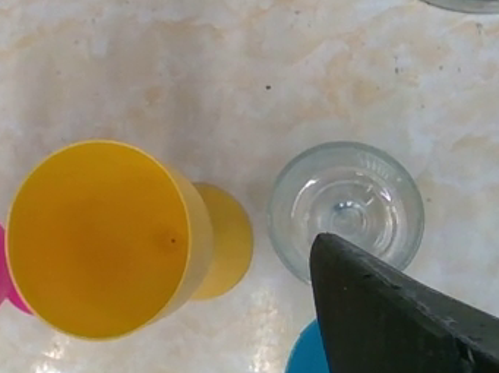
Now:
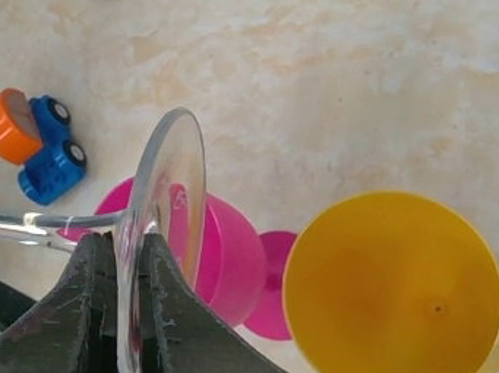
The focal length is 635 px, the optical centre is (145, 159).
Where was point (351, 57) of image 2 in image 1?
[60, 31]
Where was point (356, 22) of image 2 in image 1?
out of view
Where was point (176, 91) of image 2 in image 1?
out of view
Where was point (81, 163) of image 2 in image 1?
out of view
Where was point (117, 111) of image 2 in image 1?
out of view
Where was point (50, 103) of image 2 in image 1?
out of view
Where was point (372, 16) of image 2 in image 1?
out of view
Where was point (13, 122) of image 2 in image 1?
out of view
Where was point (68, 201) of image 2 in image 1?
out of view
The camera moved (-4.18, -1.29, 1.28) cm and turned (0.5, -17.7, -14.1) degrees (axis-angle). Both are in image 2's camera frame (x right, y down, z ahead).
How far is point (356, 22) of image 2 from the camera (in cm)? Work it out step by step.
Match in image 1: out of view, so can't triangulate
Depth by eye ≈ 45.5 cm
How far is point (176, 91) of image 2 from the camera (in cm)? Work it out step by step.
Match in image 1: out of view, so can't triangulate
Depth by eye ≈ 53.0 cm
